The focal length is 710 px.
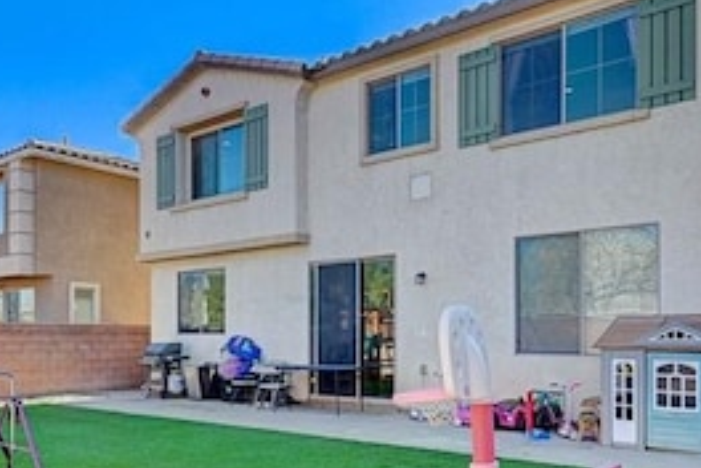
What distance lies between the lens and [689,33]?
886cm

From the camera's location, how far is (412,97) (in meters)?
11.2

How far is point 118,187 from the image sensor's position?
18.0 meters

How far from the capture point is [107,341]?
14638 mm

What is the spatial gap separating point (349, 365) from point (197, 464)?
15.8ft

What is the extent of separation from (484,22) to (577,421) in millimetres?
5418

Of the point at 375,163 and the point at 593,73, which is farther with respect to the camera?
the point at 375,163

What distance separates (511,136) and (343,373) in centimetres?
443

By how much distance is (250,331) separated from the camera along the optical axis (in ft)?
41.2

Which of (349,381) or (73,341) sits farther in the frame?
(73,341)

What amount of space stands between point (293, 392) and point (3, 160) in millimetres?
9696

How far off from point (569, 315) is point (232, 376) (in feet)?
19.1

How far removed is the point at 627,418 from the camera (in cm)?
779

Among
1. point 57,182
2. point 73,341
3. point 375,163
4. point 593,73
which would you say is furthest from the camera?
point 57,182

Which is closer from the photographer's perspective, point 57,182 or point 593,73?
point 593,73

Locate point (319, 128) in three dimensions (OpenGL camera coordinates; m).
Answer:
(-0.56, 1.66, -12.09)

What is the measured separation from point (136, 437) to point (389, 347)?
419cm

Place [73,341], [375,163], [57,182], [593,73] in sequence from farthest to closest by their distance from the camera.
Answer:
[57,182]
[73,341]
[375,163]
[593,73]

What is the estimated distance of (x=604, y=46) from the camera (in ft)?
31.2

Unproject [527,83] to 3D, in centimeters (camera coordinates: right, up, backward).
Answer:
(232, 194, -1010)

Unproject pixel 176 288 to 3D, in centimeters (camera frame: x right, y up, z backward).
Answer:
(-353, -114, -1399)

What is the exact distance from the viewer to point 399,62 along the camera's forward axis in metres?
11.3

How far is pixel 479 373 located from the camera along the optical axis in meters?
2.72
